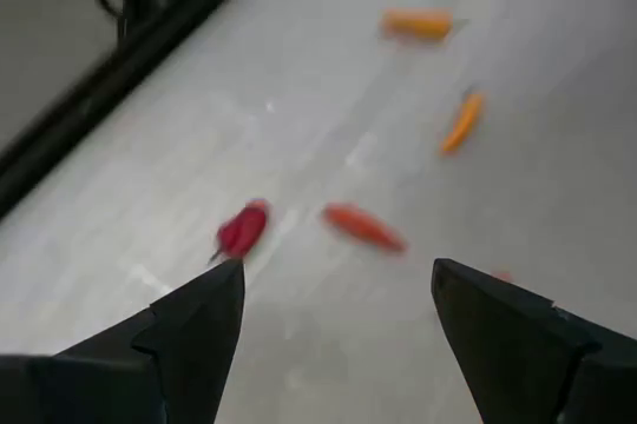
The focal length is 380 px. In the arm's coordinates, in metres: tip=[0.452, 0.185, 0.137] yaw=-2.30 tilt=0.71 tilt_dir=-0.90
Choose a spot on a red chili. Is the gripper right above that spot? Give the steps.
Red chili: at (241, 230)
Spot straight below the gripper: (290, 320)
Gap right in the picture ~ -0.033 m
Gap up in the picture ~ 0.051 m
Picture right, in the arm's axes = (cos(yaw), sin(yaw)) = (cos(-2.30), sin(-2.30)) = (-0.666, -0.746)
Picture up, in the arm's axes = (-sin(yaw), cos(yaw)) = (0.746, -0.666)
Move = gap right * picture right + gap up * picture up = -0.033 * (-0.666, -0.746) + 0.051 * (0.746, -0.666) = (0.060, -0.009) m
Target = tip + move = (0.452, 0.185) + (0.060, -0.009) = (0.512, 0.176) m
Length of the move = sqrt(0.060**2 + (-0.009)**2) = 0.061 m
Lined up (within 0.02 m)? 0.061 >= 0.02, so no
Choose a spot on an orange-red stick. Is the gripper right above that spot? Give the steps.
Orange-red stick: at (363, 227)
Spot straight below the gripper: (290, 320)
Gap right in the picture ~ 0.046 m
Gap up in the picture ~ 0.058 m
Picture right, in the arm's axes = (cos(yaw), sin(yaw)) = (cos(-2.30), sin(-2.30)) = (-0.666, -0.746)
Picture up, in the arm's axes = (-sin(yaw), cos(yaw)) = (0.746, -0.666)
Move = gap right * picture right + gap up * picture up = 0.046 * (-0.666, -0.746) + 0.058 * (0.746, -0.666) = (0.013, -0.073) m
Target = tip + move = (0.452, 0.185) + (0.013, -0.073) = (0.465, 0.112) m
Length of the move = sqrt(0.013**2 + (-0.073)**2) = 0.074 m
Lined up (within 0.02 m)? 0.074 >= 0.02, so no
